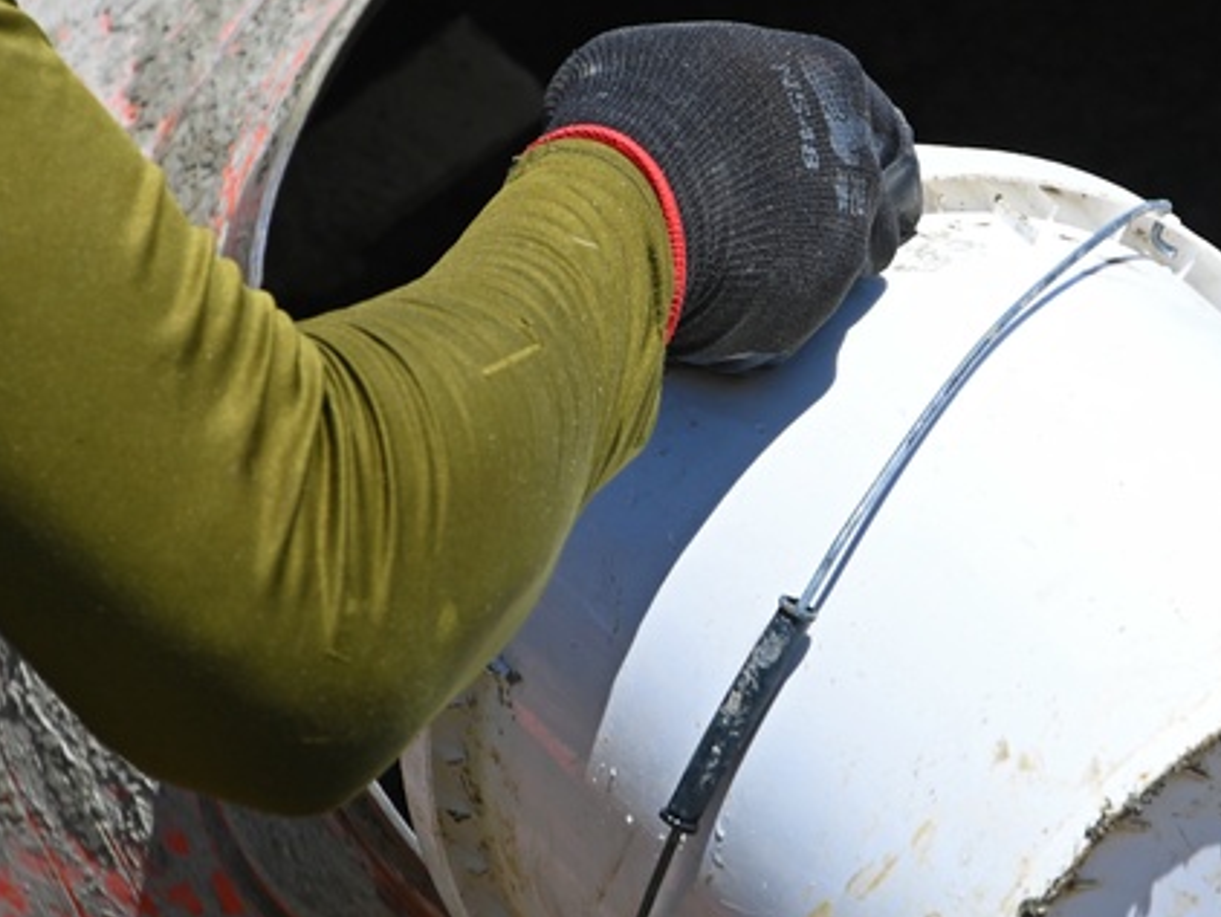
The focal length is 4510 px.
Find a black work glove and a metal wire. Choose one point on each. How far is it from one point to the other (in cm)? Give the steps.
Black work glove: pixel (750, 172), depth ≈ 135.5 cm
Metal wire: pixel (808, 606), depth ≈ 134.3 cm
Difference in the image plane ≈ 13.1 cm
Depth difference = 135.5 − 134.3 = 1.2 cm
Straight-line distance = √(difference in the image plane² + depth difference²) = √(13.1² + 1.2²) = 13.2 cm
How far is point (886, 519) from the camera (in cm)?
135.0
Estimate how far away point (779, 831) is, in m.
1.329
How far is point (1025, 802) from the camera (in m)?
1.272
